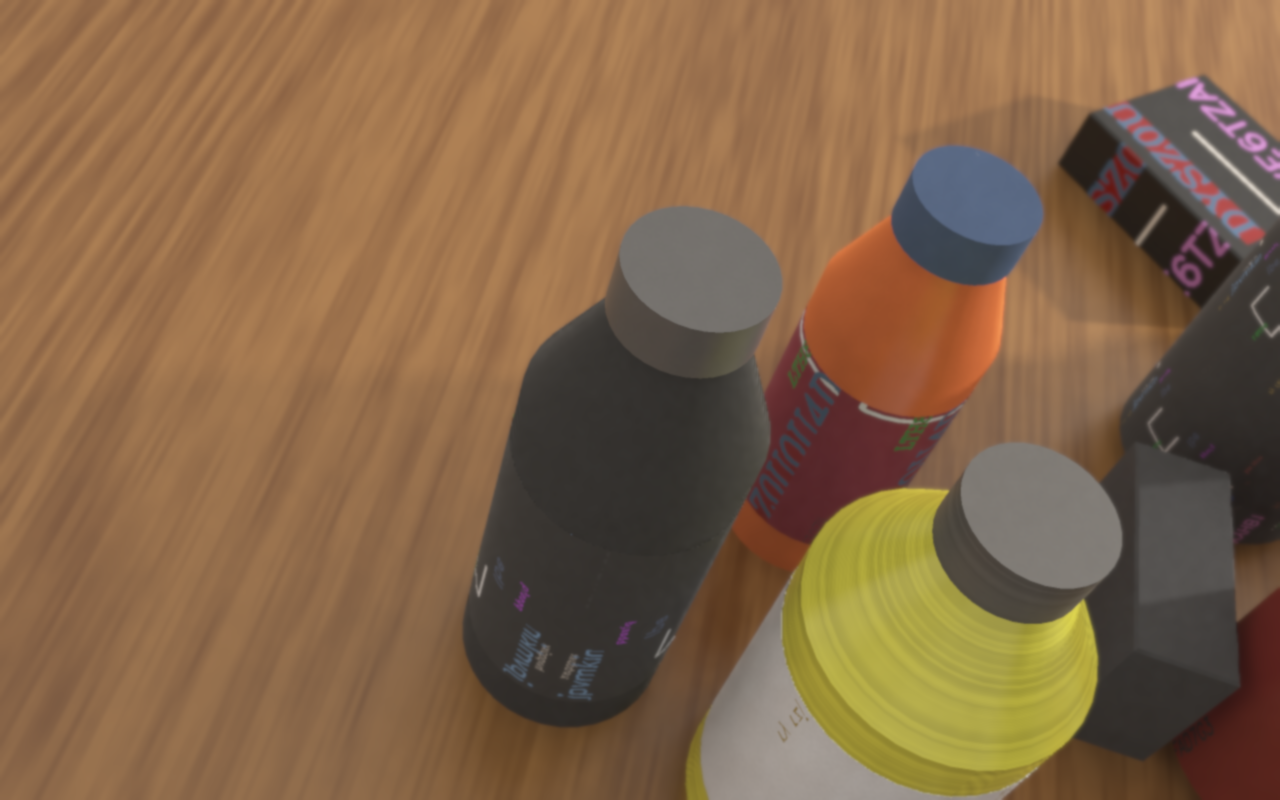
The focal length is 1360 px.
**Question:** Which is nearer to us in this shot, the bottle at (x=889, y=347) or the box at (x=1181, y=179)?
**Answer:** the bottle

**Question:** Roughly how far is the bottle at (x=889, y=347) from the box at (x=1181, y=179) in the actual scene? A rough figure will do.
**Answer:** 0.23 meters

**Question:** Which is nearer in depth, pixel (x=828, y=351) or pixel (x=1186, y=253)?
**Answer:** pixel (x=828, y=351)

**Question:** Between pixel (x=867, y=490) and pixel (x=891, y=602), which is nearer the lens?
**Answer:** pixel (x=891, y=602)

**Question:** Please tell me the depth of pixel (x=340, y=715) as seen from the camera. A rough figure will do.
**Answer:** 0.33 meters

